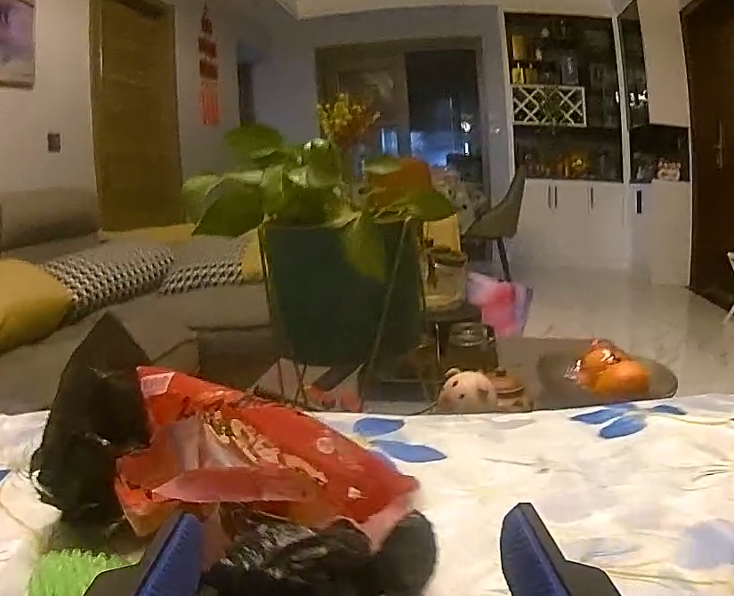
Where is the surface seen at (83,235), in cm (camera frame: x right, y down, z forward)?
(-124.8, -31.6, 221.3)

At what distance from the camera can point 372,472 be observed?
204mm

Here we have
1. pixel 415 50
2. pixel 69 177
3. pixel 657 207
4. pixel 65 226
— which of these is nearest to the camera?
pixel 65 226

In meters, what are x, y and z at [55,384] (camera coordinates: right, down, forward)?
(-0.694, 0.173, 1.078)

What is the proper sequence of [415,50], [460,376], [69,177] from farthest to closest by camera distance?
[415,50] > [69,177] > [460,376]

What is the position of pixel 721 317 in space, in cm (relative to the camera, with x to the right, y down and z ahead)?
(219.4, 3.5, 290.3)

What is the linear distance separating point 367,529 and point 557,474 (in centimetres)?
18.0

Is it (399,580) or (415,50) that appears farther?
(415,50)

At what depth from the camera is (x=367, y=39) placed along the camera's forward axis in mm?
4828

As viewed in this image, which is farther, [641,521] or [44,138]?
[44,138]

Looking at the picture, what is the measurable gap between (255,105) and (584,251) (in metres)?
3.353

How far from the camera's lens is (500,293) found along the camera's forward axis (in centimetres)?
217.6

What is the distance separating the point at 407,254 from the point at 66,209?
80.60 inches

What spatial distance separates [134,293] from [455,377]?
1.600 meters

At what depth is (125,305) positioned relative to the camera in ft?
6.074

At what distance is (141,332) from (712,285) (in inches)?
151.18

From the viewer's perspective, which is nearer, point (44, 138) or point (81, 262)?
point (81, 262)

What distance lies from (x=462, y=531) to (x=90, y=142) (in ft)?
9.385

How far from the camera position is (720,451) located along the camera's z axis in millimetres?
283

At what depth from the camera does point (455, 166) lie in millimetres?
4915

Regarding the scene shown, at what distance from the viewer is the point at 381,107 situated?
4.972m

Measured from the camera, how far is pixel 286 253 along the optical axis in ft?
1.889

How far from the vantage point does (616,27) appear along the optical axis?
4.226 meters
